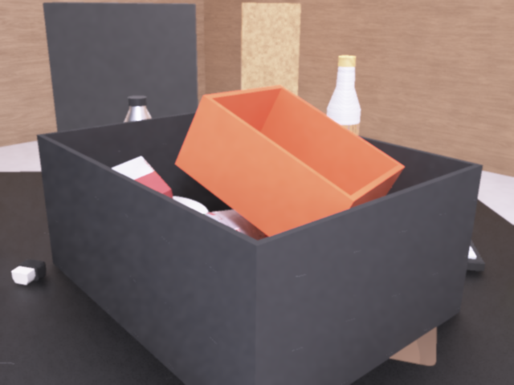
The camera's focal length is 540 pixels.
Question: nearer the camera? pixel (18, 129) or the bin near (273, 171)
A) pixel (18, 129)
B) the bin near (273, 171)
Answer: B)

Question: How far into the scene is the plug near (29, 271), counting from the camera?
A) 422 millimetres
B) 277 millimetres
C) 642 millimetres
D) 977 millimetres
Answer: C)

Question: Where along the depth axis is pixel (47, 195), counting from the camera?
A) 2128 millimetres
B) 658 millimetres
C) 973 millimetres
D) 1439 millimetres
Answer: B)

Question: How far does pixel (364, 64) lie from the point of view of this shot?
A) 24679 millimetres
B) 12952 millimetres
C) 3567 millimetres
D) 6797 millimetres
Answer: C)

